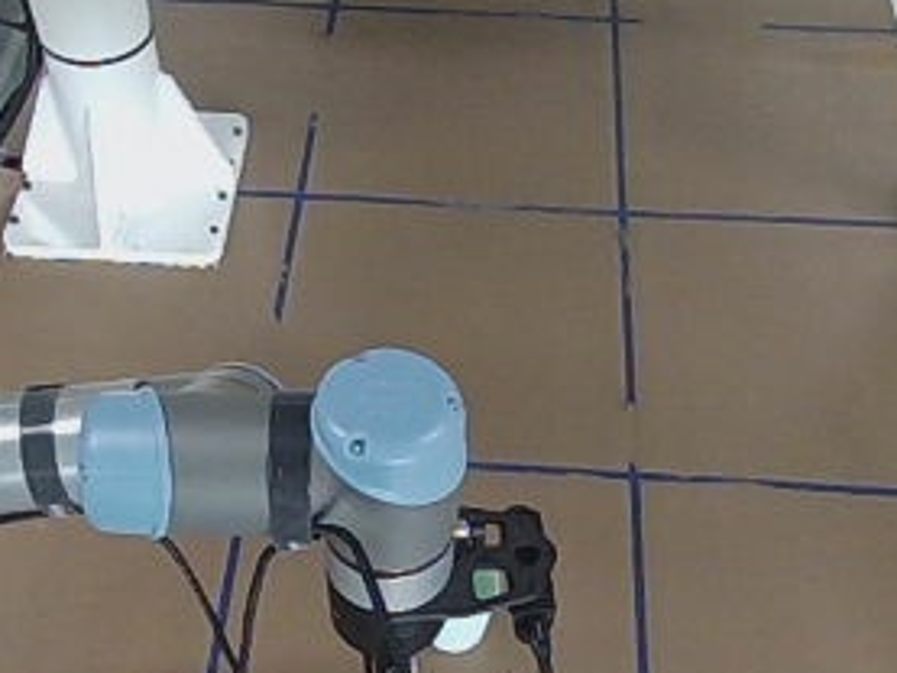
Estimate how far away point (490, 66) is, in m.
1.645
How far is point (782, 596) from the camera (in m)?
1.157
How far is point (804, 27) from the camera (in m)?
1.698
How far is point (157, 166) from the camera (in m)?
1.412
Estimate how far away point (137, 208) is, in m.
1.428
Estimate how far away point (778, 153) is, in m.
1.535
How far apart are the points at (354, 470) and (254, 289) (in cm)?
86.6
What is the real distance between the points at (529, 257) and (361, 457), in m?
0.912
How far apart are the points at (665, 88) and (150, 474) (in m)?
1.259
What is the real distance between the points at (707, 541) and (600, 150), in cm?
60.0
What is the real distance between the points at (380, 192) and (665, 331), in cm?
40.3
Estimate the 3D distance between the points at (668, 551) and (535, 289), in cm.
38.0
